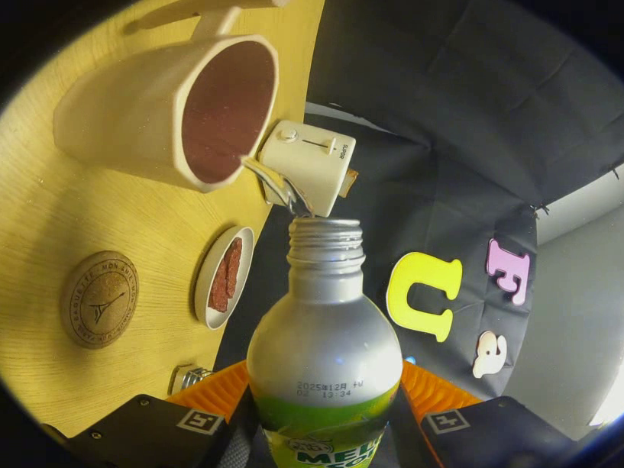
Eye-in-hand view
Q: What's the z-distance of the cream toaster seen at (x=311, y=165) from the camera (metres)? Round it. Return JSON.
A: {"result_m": 0.42}
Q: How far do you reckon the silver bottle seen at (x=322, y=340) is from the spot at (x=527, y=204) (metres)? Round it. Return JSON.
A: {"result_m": 1.53}
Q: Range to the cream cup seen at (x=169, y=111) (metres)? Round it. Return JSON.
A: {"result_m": 0.05}
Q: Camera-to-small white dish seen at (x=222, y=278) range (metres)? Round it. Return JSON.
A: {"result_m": 0.39}
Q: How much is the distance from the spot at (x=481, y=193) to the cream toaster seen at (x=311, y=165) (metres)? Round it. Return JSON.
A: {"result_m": 0.93}
